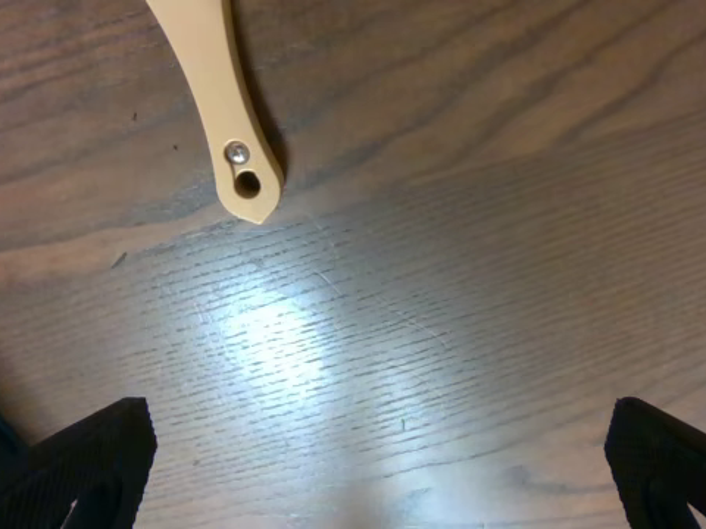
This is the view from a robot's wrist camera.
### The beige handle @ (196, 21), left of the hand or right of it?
left

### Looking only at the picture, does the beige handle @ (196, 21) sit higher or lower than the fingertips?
higher

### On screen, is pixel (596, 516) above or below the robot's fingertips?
below

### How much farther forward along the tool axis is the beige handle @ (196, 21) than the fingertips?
4.3in

